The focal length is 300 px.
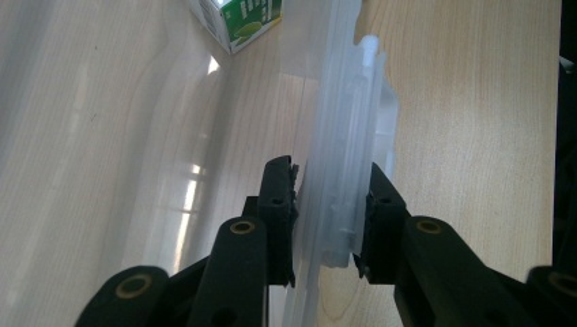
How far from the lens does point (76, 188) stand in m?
0.165

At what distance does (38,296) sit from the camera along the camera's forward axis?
157 millimetres

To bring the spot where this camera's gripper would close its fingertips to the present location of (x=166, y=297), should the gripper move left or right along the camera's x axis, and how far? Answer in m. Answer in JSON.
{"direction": "left", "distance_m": 0.033}

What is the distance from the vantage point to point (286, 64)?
18.3 cm

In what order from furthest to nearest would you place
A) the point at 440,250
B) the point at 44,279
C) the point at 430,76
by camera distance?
the point at 430,76 > the point at 44,279 > the point at 440,250

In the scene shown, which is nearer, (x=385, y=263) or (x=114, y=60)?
(x=385, y=263)

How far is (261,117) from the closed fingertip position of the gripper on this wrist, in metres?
0.077

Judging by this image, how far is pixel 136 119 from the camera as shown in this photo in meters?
0.172

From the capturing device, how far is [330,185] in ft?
0.256

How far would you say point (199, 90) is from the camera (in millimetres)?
176

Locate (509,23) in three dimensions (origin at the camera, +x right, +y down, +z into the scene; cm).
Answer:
(14.9, -9.5, 19.8)

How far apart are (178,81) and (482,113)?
0.628 ft

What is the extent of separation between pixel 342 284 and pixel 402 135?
9.6cm

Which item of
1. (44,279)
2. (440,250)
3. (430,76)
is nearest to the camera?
(440,250)

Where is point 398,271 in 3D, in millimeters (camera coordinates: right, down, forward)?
(28, 28, 75)

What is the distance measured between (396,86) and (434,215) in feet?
0.274

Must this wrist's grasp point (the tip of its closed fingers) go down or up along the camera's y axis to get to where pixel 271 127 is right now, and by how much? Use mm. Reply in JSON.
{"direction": "up", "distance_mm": 29}

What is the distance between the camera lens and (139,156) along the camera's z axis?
169 millimetres

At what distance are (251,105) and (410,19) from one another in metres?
0.120

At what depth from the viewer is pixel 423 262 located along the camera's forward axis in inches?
2.39

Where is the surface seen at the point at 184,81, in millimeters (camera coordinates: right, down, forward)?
(-62, -49, 176)

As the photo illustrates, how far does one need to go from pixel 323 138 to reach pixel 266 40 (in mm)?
128

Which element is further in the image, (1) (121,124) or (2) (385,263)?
(1) (121,124)

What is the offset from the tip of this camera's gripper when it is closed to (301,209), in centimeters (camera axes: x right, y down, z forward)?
(-0.6, 0.5, -3.2)

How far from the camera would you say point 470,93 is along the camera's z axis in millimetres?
190

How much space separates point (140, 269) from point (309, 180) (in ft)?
0.146

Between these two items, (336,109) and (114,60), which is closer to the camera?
(336,109)
